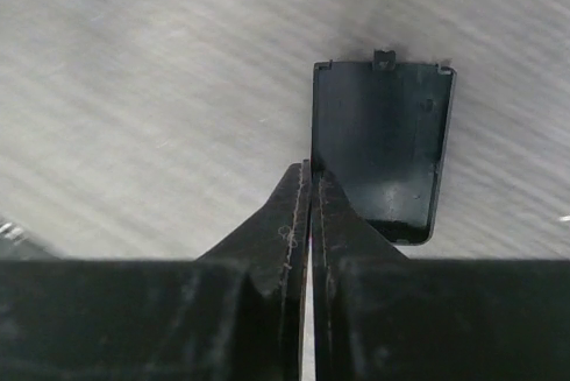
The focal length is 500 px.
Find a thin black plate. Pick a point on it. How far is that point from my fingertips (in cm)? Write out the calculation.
Where the fingertips would meet: at (309, 178), depth ≈ 14.9 cm
Thin black plate: at (380, 97), depth ≈ 13.8 cm
Forward = object depth − fingertip depth = 13.8 − 14.9 = -1.1 cm
Right of the fingertips ≈ 2.0 cm
Down from the fingertips ≈ -2.3 cm
Distance = √(forward² + right² + down²) = √((-1.1)² + 2.0² + (-2.3)²) = 3.2 cm
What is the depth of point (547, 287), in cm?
3.3
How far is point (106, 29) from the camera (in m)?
0.160
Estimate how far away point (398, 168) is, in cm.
14.2
